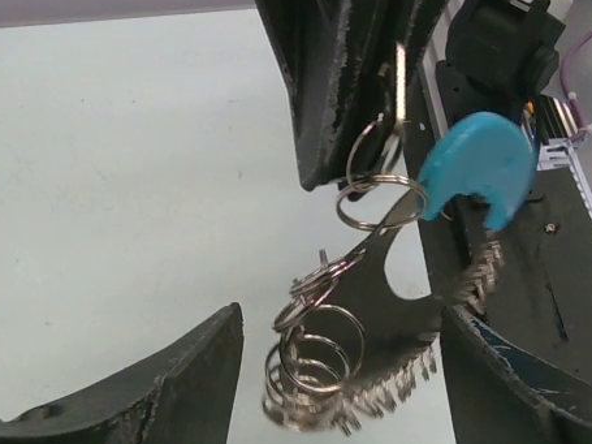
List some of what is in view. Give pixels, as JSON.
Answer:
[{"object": "bright blue strap", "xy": [478, 169]}, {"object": "keyring", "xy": [379, 202]}, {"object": "coiled metal spring", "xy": [315, 371]}]

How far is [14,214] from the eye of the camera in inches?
20.17

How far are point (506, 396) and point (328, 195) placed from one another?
403 mm

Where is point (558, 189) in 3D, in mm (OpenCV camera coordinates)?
(245, -31, 455)

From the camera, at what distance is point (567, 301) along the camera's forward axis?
0.39 m

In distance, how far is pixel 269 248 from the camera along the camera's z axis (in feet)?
1.50

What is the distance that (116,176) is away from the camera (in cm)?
52.6

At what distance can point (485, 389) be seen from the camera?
98mm

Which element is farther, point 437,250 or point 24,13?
point 24,13

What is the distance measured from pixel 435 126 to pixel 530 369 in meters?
0.47

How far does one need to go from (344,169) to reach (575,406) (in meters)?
0.07

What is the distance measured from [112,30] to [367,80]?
640mm

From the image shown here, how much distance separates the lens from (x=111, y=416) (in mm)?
74

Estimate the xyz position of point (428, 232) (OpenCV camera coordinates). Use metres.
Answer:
(0.121, 0.010, 0.453)

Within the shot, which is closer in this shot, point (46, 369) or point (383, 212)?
point (46, 369)

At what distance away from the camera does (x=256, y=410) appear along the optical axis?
37.5cm

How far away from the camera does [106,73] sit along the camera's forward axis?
24.47 inches

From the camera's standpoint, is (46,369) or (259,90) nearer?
(46,369)
